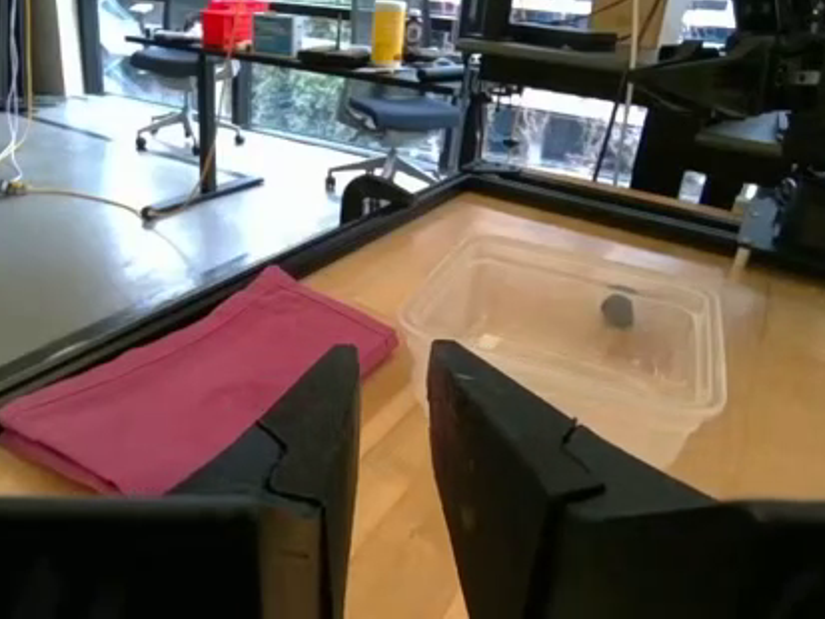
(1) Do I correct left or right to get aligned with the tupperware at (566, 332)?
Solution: Right
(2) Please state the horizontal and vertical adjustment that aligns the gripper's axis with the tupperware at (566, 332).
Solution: 156mm to the right; 148mm down
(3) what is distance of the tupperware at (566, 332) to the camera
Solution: 464mm
